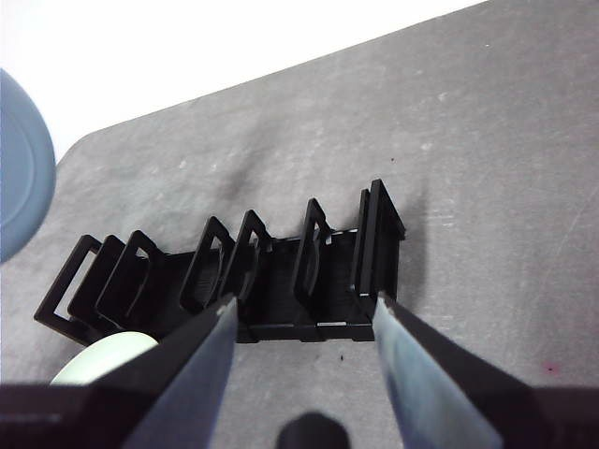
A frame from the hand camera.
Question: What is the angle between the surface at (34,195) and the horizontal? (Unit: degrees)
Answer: 70

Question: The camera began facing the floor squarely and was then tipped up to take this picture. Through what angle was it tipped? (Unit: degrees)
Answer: 47

